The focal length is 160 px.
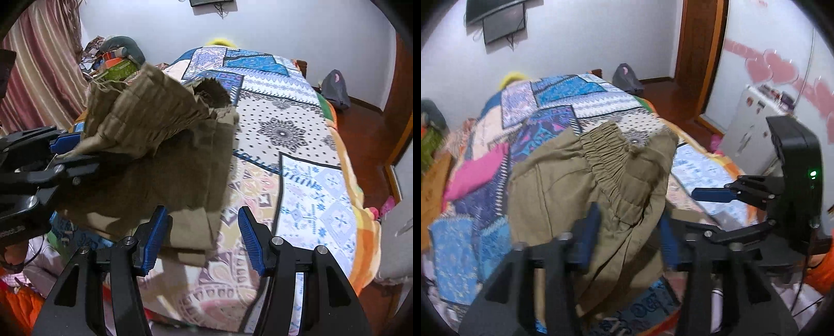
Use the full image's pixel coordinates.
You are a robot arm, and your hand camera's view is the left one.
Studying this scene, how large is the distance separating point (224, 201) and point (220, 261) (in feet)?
0.21

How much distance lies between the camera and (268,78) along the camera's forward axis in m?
0.39

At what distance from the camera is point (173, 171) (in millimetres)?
153

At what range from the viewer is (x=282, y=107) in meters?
0.33

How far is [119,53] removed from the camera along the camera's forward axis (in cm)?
124.8

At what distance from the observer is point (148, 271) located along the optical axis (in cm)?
6.3

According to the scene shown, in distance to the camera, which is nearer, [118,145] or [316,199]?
[118,145]

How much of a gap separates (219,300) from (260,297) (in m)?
0.04

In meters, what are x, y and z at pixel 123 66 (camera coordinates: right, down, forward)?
(-0.876, -1.169, 1.350)

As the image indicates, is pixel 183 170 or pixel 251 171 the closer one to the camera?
pixel 183 170

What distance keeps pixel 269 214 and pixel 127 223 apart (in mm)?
149

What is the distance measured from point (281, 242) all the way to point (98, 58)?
2.23m

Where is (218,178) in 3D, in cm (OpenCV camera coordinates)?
(1.7, 0.8, 16.6)

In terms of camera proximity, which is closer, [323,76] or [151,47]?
[323,76]

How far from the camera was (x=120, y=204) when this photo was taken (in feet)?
0.43

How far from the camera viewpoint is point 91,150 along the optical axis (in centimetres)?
8.6

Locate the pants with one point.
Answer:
(160, 145)

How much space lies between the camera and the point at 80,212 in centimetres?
12.3
